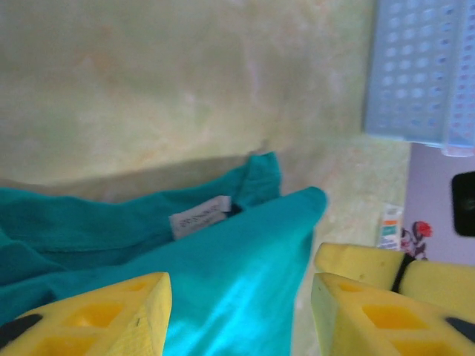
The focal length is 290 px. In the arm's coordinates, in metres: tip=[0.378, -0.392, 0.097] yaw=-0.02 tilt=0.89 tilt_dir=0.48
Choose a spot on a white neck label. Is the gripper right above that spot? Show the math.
White neck label: pixel (200, 220)
Going straight down, the gripper lands at: (132, 222)
Gap right in the picture ≈ 0.043 m
Gap up in the picture ≈ -0.007 m
Picture right, in the arm's axes = (cos(yaw), sin(yaw)) = (cos(-0.02), sin(-0.02)) = (1.000, -0.020)
Picture up, in the arm's axes = (-sin(yaw), cos(yaw)) = (0.020, 1.000)
Move = gap right · picture right + gap up · picture up = 0.043 · (1.000, -0.020) + (-0.007) · (0.020, 1.000) = (0.043, -0.008) m
New position = tip + move = (0.378, -0.392) + (0.043, -0.008) = (0.421, -0.400) m
Length of the move = √(0.043² + (-0.008)²) = 0.044 m
Lined up (within 0.02 m)? 0.044 ≥ 0.02, so no
